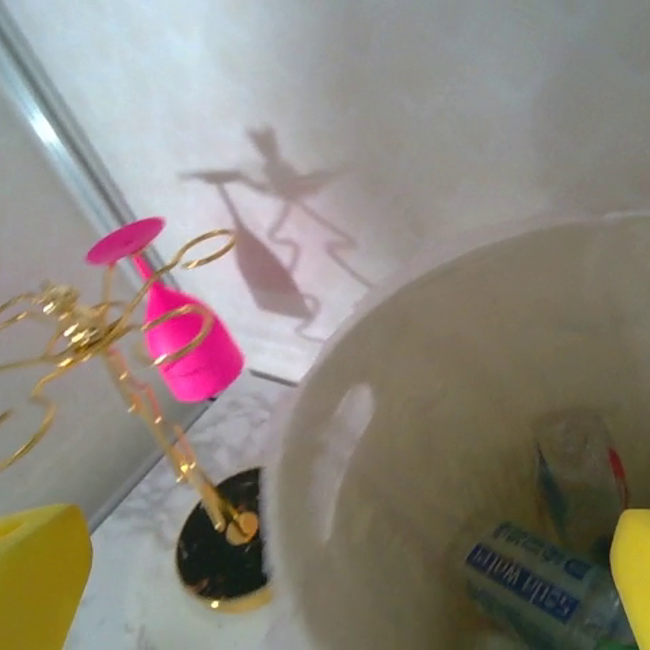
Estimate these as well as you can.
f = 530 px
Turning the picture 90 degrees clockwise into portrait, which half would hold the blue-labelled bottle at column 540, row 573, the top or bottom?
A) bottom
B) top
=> A) bottom
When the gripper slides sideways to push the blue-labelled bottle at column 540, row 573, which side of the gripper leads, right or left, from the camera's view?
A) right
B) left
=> A) right
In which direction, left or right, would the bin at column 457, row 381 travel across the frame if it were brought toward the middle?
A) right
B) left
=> B) left
